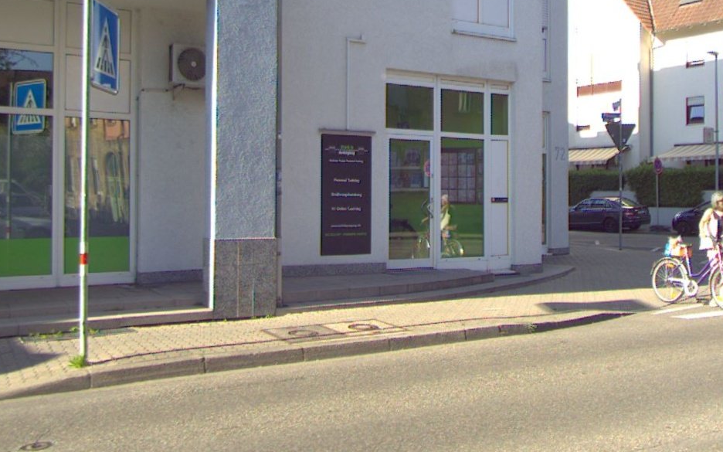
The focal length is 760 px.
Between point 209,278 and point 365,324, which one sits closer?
point 209,278

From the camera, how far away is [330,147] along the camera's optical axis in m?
11.8

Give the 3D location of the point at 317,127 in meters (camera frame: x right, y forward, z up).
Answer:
(-0.69, 11.65, 1.46)

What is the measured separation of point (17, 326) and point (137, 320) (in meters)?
1.47

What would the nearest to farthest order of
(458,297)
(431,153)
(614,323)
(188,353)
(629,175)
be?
1. (188,353)
2. (614,323)
3. (458,297)
4. (431,153)
5. (629,175)

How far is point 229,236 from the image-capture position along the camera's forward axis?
9155 millimetres

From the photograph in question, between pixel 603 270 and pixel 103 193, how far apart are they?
11004 millimetres

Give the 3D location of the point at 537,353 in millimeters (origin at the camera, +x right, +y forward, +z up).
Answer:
(2101, 9179, -1451)

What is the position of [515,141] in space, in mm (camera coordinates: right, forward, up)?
(2778, 13664, 1479)

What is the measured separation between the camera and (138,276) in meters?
10.3

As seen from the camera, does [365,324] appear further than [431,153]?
No

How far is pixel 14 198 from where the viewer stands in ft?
31.8

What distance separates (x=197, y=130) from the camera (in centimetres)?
1069

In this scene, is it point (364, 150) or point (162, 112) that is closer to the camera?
point (162, 112)

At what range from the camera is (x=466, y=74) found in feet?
42.8

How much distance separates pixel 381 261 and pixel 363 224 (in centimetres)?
69

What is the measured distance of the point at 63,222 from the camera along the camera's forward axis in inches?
397

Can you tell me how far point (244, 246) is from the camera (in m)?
9.27

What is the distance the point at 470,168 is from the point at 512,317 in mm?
3783

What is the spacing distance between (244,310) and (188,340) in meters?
0.73

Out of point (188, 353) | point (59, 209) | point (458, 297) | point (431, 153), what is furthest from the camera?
point (431, 153)

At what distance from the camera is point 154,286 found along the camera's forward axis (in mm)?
10463

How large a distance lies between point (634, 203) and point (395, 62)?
85.0 feet
